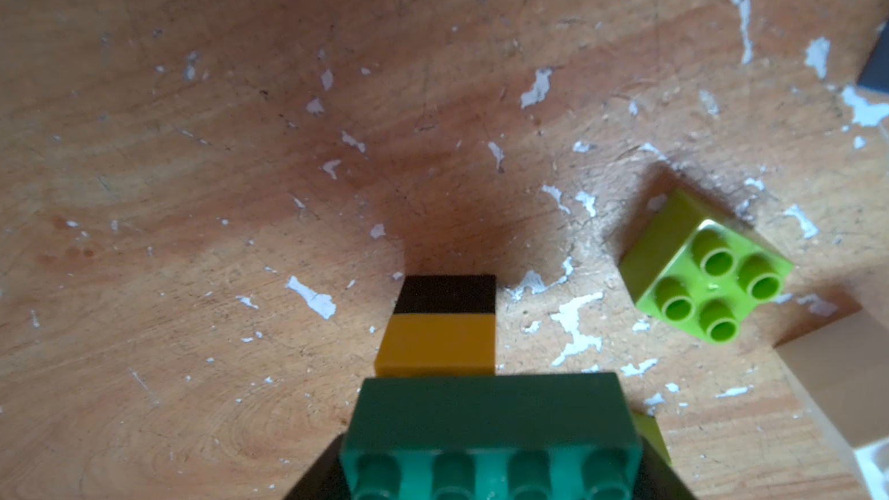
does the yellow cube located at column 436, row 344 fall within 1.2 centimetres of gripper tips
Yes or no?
no
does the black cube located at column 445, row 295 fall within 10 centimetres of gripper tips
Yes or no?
yes
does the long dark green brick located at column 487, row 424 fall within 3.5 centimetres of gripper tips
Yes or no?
yes
